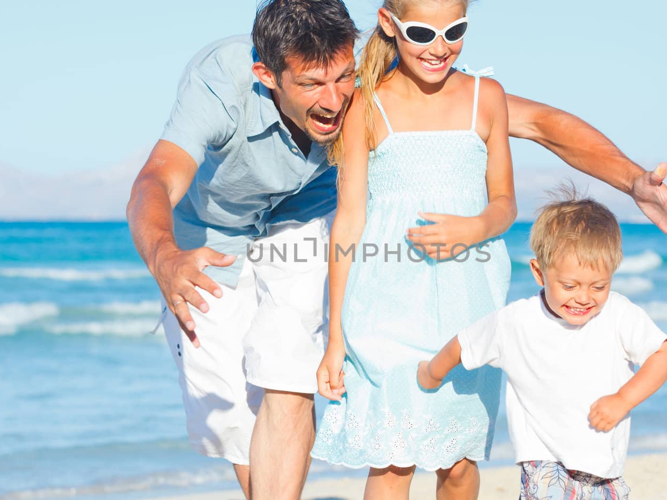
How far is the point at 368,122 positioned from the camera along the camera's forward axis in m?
3.08

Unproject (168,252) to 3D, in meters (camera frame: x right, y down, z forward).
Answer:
(-0.46, 0.01, 2.36)

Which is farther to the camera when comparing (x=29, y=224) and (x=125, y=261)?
(x=29, y=224)

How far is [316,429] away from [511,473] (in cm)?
157

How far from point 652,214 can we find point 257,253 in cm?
182

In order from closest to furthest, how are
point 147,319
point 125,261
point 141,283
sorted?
point 147,319 → point 141,283 → point 125,261

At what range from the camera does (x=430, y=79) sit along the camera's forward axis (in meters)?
3.03

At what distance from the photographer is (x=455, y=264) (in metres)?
3.05

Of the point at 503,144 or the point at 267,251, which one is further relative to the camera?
the point at 267,251

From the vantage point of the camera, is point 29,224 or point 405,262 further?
point 29,224

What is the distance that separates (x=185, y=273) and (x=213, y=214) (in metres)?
1.69

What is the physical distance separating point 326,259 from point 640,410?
402cm

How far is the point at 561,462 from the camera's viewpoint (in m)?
2.67

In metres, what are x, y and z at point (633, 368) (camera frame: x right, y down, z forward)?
(0.99, 0.39, 2.73)

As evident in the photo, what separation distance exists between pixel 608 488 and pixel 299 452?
142 centimetres

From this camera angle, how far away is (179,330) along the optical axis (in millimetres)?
4151

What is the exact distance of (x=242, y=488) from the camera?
411cm

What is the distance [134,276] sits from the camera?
56.2ft

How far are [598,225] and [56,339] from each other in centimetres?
986

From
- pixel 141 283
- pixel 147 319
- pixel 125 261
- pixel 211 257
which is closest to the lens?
pixel 211 257

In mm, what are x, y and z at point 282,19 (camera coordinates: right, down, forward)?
(-192, -873, 3176)

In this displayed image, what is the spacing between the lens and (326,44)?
3.08 metres

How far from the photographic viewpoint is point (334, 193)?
3.90 meters
